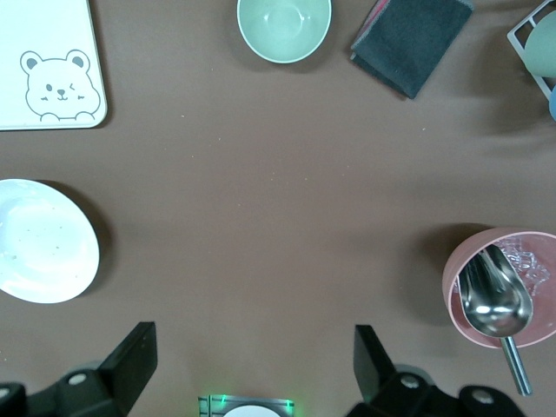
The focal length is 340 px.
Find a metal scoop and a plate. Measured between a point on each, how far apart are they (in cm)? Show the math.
Metal scoop: at (497, 303), depth ≈ 52.4 cm
Plate: at (49, 243), depth ≈ 58.2 cm
Difference in the image plane ≈ 75.0 cm
Depth difference = 58.2 − 52.4 = 5.8 cm
Straight-line distance = √(difference in the image plane² + depth difference²) = √(75.0² + 5.8²) = 75.2 cm
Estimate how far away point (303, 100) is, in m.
0.508
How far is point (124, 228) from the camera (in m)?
0.579
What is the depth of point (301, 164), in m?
0.537
